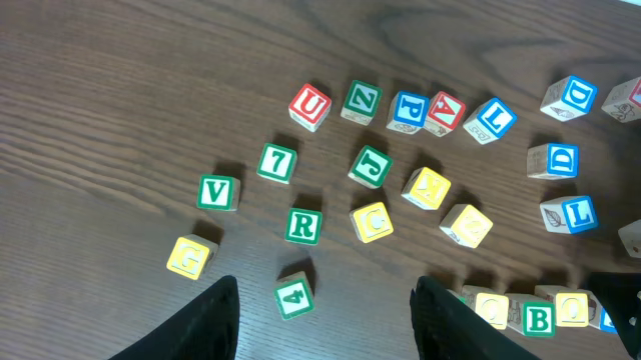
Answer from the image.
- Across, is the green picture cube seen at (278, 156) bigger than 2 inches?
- No
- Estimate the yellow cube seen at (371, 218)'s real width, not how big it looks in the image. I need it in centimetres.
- 3.3 centimetres
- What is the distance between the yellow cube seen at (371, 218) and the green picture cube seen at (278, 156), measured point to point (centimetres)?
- 10.0 centimetres
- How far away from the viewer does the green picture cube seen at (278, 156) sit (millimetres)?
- 295 millimetres
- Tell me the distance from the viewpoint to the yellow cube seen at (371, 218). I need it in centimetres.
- 29.5 centimetres
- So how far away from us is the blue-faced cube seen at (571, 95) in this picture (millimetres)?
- 313 millimetres
